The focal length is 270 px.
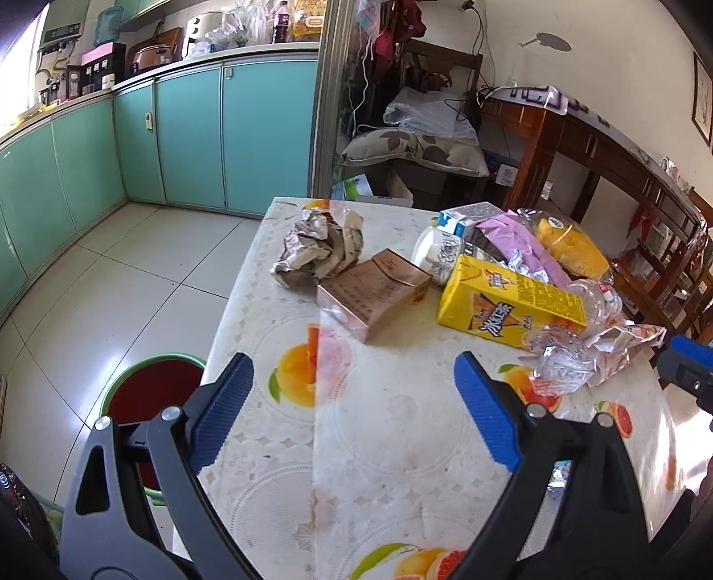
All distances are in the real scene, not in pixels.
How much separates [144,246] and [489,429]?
1327 mm

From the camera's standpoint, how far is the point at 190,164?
1026 mm

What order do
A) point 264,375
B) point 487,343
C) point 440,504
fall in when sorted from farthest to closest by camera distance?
point 487,343 > point 264,375 > point 440,504

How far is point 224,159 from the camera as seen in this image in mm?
990

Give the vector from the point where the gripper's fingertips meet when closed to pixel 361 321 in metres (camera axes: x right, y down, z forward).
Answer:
(0.005, -0.005, 0.067)

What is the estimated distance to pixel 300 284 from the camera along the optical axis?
24.8 centimetres

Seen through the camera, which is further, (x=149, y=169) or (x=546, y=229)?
(x=149, y=169)

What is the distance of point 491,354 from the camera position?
0.211m

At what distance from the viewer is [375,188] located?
0.949 meters

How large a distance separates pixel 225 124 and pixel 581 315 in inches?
47.53

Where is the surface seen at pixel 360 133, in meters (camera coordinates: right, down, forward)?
(0.019, -0.536, 0.900)

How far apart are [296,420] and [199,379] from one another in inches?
12.94

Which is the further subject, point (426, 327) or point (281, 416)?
point (426, 327)

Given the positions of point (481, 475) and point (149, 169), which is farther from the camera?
point (149, 169)

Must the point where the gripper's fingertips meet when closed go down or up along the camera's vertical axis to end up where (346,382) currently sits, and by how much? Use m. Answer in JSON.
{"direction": "down", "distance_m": 0.036}

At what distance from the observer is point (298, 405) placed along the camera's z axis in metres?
0.163

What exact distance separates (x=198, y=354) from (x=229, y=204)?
0.755 m

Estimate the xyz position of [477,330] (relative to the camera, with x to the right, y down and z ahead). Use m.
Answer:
(0.106, 0.044, 0.220)

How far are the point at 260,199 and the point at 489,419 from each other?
3.873 ft

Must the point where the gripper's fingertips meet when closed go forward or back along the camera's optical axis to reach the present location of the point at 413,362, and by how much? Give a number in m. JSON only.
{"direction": "forward", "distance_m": 0.069}

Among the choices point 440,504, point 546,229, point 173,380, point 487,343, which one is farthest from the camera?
point 173,380

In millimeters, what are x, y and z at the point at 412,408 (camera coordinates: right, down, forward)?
(39, 87, 170)

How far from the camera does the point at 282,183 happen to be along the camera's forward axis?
1026mm

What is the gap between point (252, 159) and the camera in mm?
977

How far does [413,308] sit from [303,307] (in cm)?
9.8

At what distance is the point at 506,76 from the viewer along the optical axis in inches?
37.02

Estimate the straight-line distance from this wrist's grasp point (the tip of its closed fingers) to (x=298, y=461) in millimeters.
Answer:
79
